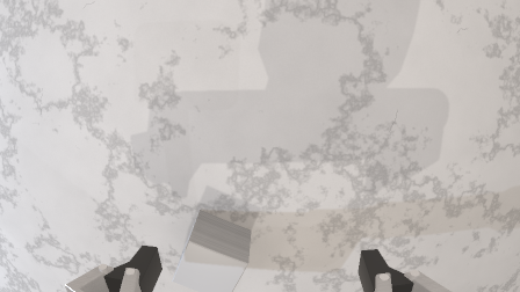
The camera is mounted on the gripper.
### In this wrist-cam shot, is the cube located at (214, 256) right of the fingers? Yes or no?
No.

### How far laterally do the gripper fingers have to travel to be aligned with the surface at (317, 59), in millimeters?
Right 33 millimeters.

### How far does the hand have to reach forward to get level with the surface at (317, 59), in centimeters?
4.9 centimeters.

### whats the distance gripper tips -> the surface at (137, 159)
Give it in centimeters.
9.7 centimeters.

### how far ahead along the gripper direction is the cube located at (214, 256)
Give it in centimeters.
1.1 centimeters.

